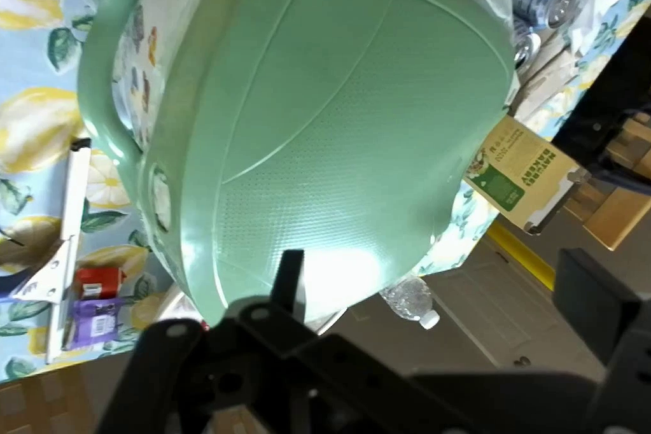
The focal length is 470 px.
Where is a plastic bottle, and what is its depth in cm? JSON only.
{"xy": [411, 300], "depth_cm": 64.9}
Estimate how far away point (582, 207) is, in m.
1.217
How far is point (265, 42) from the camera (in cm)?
19.6
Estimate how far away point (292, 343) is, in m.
0.101
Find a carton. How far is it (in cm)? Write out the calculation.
Position in the image: (523, 173)
Endpoints: (494, 207), (541, 137)
Apparent size = sqrt((541 - 494)**2 + (207 - 137)**2) = 84 px
True size ~ 13.5 cm
Distance = focal length * true size / apparent size = 470 * 13.5 / 84 = 75.5 cm
